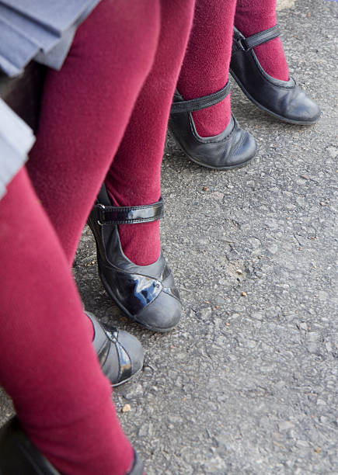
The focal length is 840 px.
required jaw opening for the patent leather shoe strap seen at (128, 213) - 1.8 cm
required jaw opening for the black mary jane shoe seen at (128, 276) - 7.2 cm
the black mary jane shoe seen at (128, 276) observed depth - 91.8 cm
